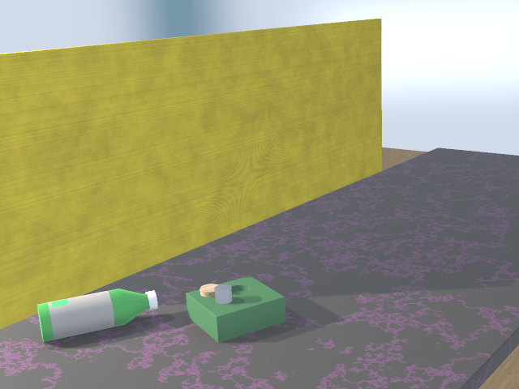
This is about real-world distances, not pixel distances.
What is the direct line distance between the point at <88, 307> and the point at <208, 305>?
18 centimetres
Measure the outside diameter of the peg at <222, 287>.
3 centimetres
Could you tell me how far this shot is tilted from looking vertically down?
75 deg
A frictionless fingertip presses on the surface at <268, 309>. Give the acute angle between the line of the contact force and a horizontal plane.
0 deg
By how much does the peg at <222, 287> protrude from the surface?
2 centimetres
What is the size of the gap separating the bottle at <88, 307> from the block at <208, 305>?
5 centimetres
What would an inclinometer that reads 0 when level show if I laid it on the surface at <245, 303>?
1 deg
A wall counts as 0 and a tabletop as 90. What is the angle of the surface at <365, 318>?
90 deg
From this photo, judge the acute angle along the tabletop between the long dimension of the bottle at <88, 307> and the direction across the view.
22 deg
